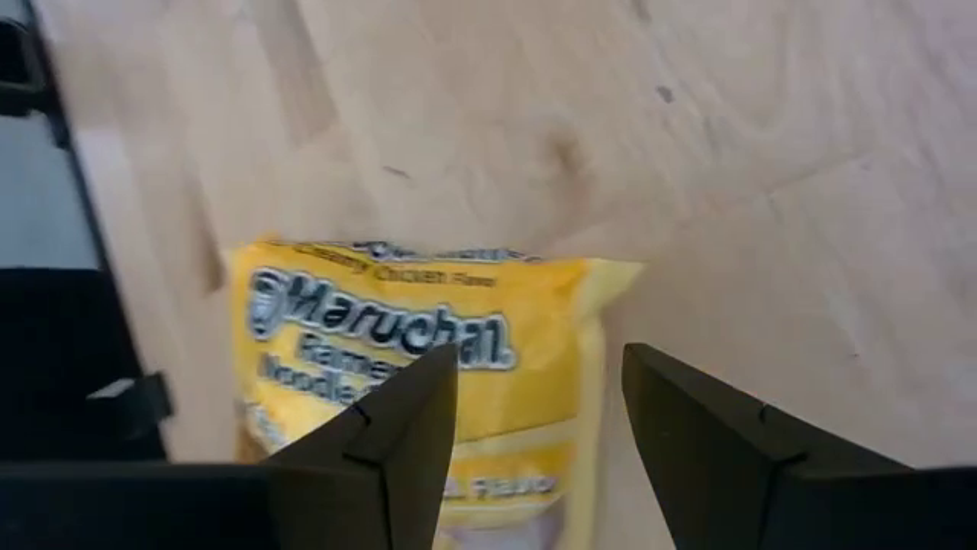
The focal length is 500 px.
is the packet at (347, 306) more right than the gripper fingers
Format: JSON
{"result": false}
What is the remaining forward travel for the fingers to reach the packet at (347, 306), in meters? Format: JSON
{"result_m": 0.031}
